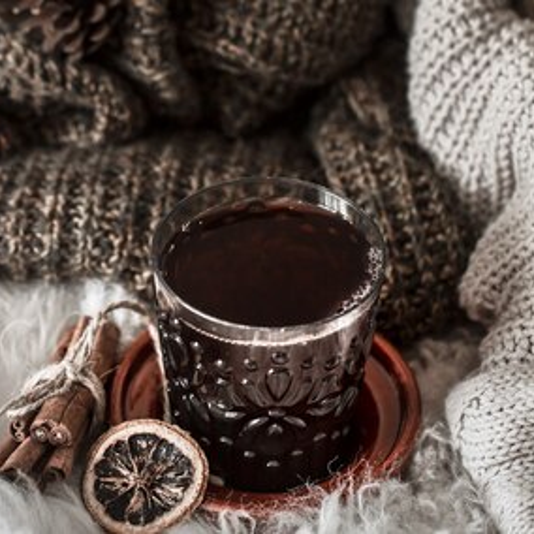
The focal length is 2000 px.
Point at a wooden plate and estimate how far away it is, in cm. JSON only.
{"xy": [373, 422], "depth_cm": 74.1}
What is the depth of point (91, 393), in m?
0.735
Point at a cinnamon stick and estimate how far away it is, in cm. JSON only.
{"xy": [57, 401], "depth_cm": 72.6}
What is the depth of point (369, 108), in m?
0.822
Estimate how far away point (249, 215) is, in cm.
72.0
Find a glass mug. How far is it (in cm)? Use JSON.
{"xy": [262, 367], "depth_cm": 68.1}
